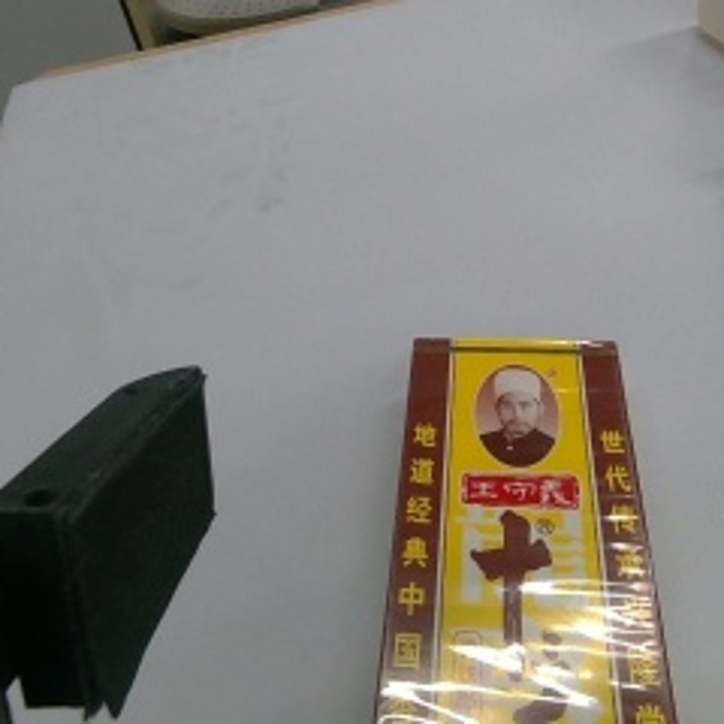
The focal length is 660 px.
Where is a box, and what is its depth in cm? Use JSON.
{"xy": [523, 631], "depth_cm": 13.5}
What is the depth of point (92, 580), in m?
0.066
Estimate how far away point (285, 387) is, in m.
0.214
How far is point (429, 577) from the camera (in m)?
0.144
